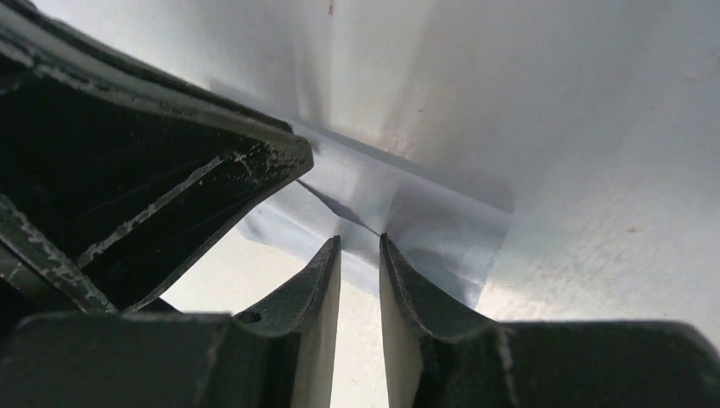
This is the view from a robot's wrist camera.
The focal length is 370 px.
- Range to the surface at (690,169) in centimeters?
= 9.3
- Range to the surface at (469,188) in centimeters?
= 12.5
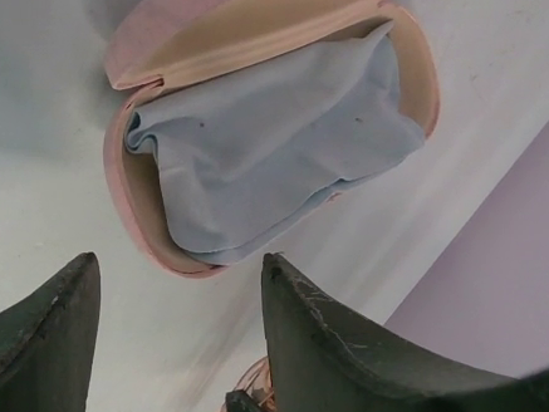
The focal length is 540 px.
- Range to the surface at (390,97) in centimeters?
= 23.5
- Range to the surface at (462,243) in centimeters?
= 79.1
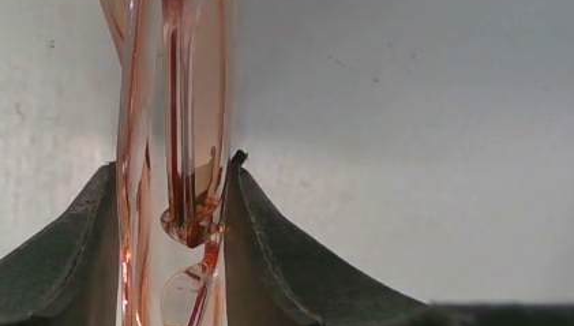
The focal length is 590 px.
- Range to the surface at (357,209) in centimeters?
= 18.4
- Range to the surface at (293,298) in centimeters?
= 7.4
